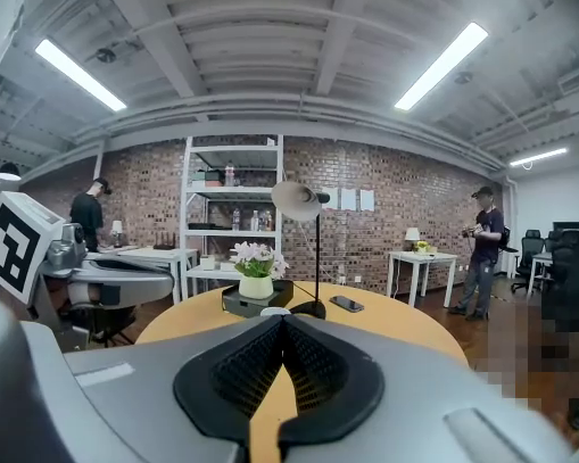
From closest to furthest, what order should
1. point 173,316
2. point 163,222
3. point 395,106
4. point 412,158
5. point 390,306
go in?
point 173,316, point 390,306, point 395,106, point 163,222, point 412,158

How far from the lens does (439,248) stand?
7.826ft

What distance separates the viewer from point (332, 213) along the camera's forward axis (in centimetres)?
222.2

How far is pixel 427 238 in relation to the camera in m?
2.354

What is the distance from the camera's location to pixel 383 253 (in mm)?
2286

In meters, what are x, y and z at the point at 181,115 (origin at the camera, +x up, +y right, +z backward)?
(1.566, -1.443, -1.797)

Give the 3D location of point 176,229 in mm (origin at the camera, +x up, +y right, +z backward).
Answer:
(31, -1528, -2064)

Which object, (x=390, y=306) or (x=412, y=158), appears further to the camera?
(x=412, y=158)

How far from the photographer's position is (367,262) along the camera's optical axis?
226.9 cm

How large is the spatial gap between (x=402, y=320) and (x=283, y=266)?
1.588ft

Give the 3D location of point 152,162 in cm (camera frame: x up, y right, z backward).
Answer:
(103.6, -202.1, -202.0)

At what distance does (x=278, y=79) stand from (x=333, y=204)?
5.863 feet

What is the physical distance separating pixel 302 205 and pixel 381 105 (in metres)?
2.659

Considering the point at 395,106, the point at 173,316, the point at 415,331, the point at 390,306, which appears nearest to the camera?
the point at 415,331

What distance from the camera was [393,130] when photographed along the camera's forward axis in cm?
204.1

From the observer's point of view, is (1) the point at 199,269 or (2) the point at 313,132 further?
(2) the point at 313,132

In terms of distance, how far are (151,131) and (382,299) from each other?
11.319ft

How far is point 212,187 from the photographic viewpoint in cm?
149.7

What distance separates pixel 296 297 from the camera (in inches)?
30.15

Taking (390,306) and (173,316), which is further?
(390,306)

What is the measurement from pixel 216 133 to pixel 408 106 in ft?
7.811

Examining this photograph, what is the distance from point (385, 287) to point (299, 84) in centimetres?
307.6

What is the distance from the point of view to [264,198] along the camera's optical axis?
2.088 metres
